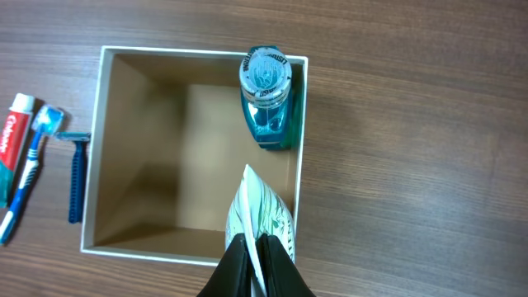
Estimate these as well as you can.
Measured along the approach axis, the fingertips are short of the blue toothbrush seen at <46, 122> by 240 millimetres.
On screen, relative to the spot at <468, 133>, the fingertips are lower.
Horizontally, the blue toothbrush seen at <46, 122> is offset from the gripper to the left.
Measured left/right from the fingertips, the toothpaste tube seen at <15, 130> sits 302 millimetres left.
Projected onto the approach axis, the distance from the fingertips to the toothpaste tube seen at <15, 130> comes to 229 millimetres.
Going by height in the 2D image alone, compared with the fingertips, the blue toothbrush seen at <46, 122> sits higher.
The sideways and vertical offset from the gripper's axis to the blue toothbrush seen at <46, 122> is 269 millimetres left and 37 millimetres down.
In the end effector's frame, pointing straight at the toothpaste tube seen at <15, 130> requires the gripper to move down.
